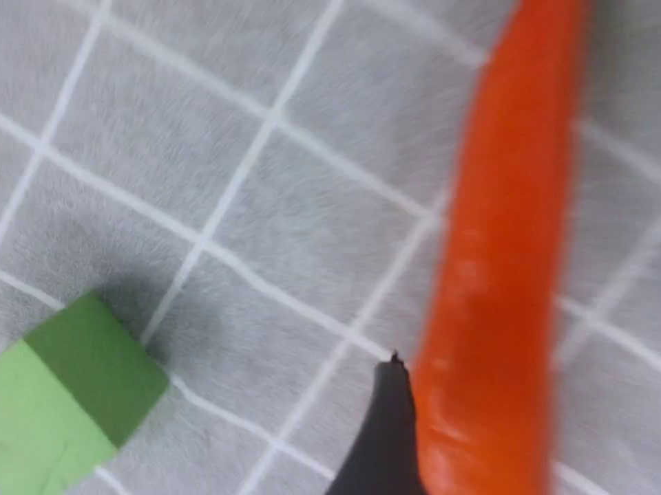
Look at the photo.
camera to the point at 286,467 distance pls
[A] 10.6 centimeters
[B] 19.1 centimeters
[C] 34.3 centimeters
B

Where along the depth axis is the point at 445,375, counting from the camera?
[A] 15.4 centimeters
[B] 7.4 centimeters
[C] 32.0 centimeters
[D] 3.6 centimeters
A

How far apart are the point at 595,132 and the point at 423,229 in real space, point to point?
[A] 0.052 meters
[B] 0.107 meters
A

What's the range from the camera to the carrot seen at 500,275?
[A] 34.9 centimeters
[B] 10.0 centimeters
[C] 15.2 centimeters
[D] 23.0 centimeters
C

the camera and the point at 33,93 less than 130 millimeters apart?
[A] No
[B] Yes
A

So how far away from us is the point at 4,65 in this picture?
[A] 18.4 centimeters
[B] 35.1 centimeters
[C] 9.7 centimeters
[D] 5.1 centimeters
A

